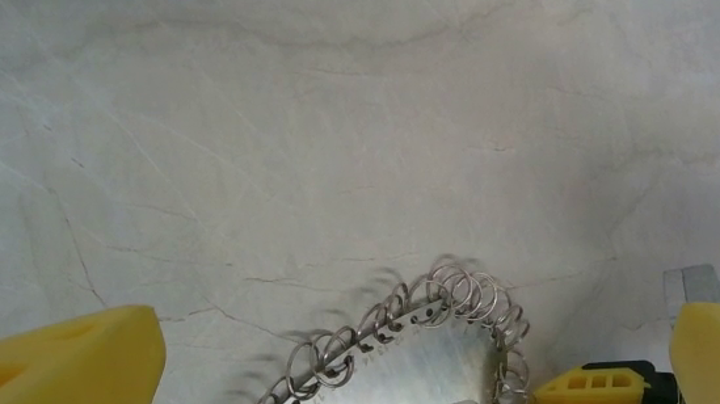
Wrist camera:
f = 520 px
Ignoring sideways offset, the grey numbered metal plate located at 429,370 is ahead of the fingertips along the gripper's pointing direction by 114 mm.
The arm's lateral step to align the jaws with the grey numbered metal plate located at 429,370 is 8 mm to the right.
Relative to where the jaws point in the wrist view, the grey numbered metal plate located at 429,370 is 148 mm down.
